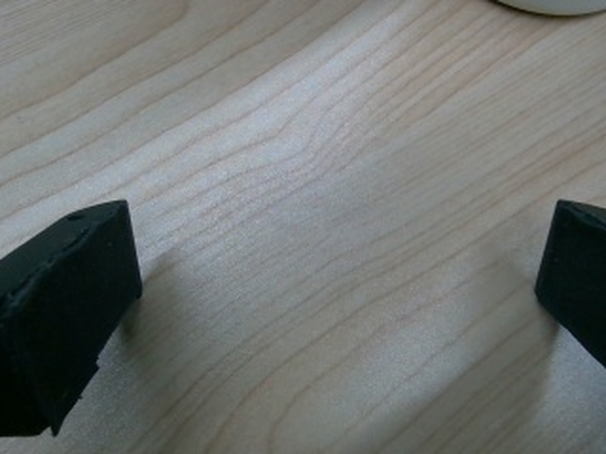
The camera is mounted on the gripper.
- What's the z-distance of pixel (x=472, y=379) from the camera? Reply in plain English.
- Close to 9.0 centimeters.
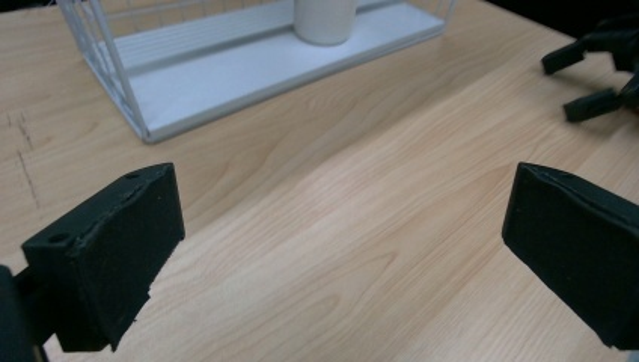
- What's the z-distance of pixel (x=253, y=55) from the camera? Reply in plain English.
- Close to 32.8 centimeters.
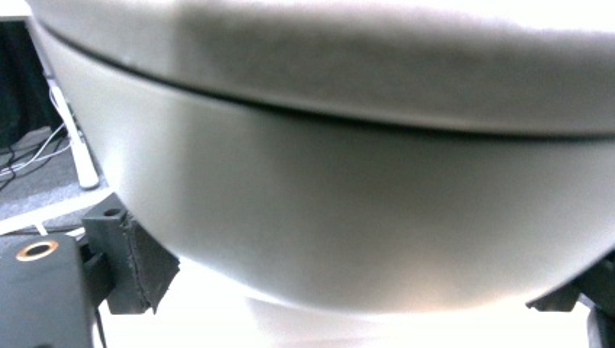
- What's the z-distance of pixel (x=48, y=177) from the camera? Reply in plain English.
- Close to 146.2 centimeters.
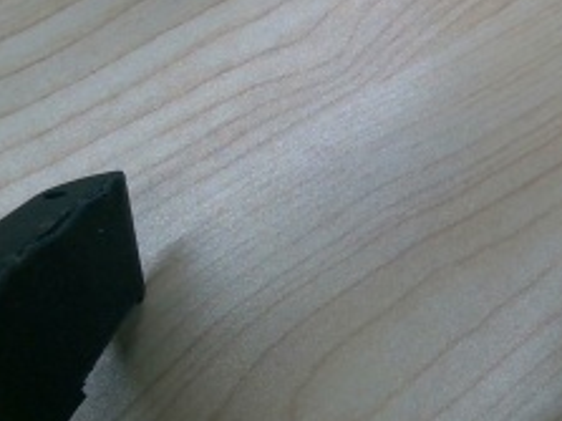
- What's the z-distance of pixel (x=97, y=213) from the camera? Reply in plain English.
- Close to 8.0 centimeters.
